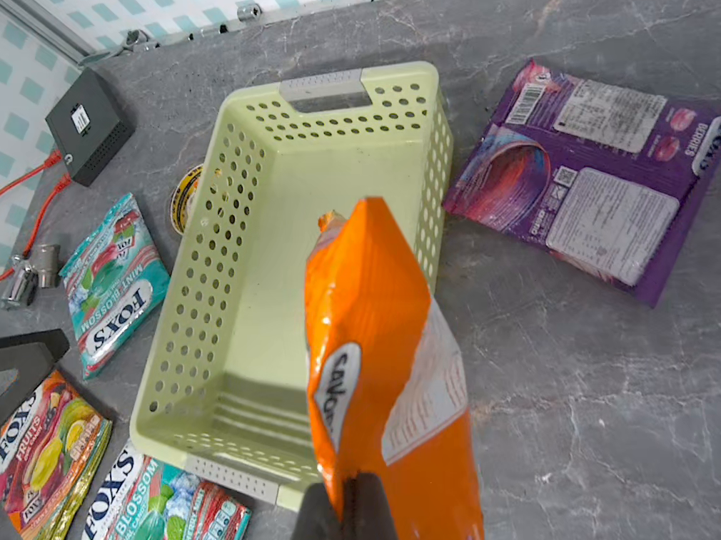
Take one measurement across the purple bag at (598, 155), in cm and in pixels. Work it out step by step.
Actual size ≈ 15.3 cm
Opposite edges: (496, 108), (699, 202)
Size in the image = √((699 − 496)² + (202 − 108)²) = 224 px
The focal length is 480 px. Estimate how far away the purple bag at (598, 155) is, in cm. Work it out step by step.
Depth = focal length × actual size / size in the image = 480 × 15.3 / 224 = 32.8 cm
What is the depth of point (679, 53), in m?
0.36
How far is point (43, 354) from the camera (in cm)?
26.1
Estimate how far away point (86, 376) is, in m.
0.51
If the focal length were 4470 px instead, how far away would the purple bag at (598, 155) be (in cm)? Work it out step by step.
Depth = focal length × actual size / size in the image = 4470 × 15.3 / 224 = 305.3 cm
